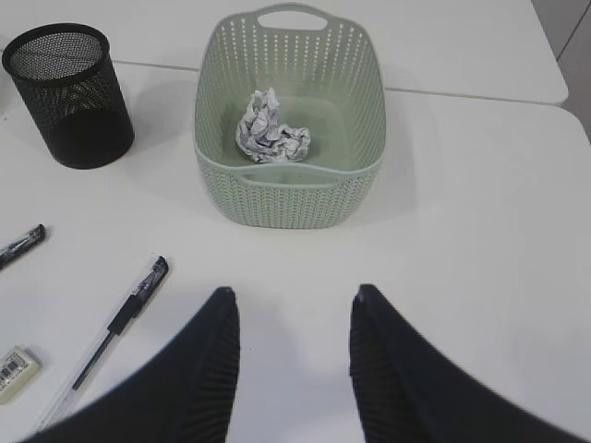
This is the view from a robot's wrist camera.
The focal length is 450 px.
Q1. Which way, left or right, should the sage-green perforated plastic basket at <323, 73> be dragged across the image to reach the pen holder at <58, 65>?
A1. Left.

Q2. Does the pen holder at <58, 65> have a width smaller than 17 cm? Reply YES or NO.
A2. YES.

